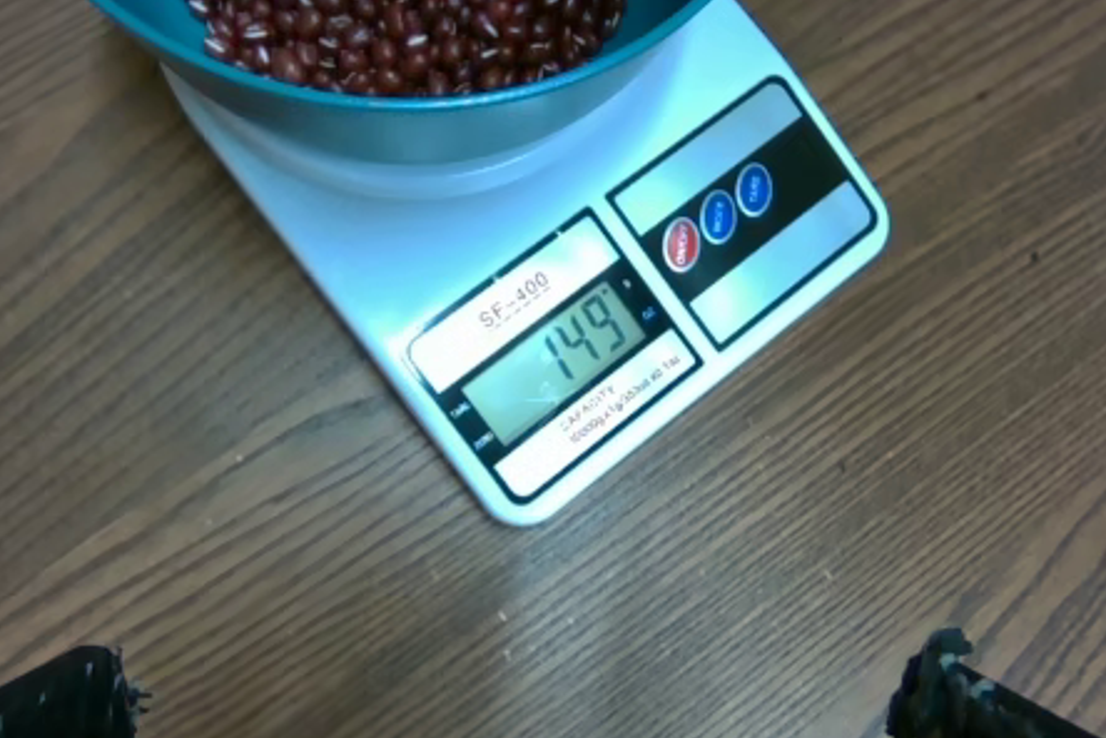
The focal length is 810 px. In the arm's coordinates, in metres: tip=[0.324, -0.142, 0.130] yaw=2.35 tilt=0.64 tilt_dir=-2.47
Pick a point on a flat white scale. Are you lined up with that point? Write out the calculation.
Flat white scale: pixel (773, 108)
Going straight down, the gripper lands at: (481, 611)
Gap right in the image ≈ 0.083 m
Gap up in the image ≈ 0.148 m
Image right, in the arm's axes = (cos(yaw), sin(yaw)) = (cos(2.35), sin(2.35)) = (-0.703, 0.711)
Image up, in the arm's axes = (-sin(yaw), cos(yaw)) = (-0.711, -0.703)
Move = gap right · image right + gap up · image up = 0.083 · (-0.703, 0.711) + 0.148 · (-0.711, -0.703) = (-0.164, -0.045) m
Goal = tip + move = (0.324, -0.142) + (-0.164, -0.045) = (0.160, -0.187) m
Distance to move = √((-0.164)² + (-0.045)²) = 0.170 m
Lined up (within 0.02 m)? 0.170 ≥ 0.02, so no
